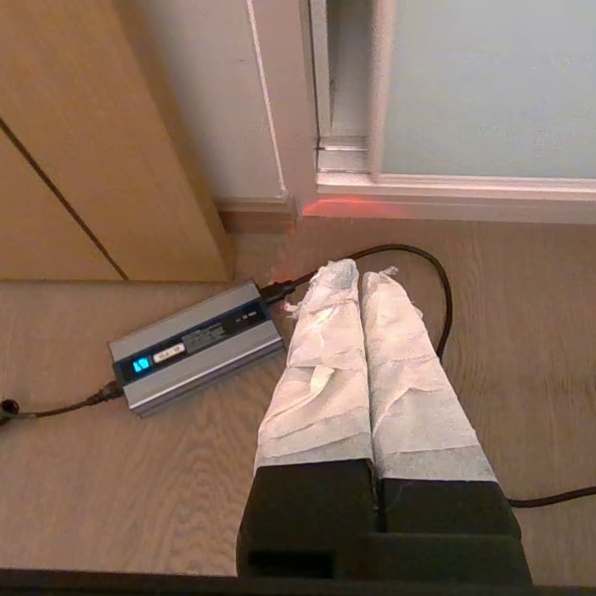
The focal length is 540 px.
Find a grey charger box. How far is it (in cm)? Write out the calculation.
Pixel: (199, 344)
Opposite edges: (119, 383), (269, 316)
Size in pixels = sqrt((269 - 119)^2 + (383 - 316)^2) = 164 px
Actual size: about 22.4 cm
Depth = focal length * actual size / size in pixels = 540 * 22.4 / 164 = 73.8 cm
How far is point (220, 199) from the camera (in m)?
0.83
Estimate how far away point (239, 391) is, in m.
0.77
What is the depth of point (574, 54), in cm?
59.5
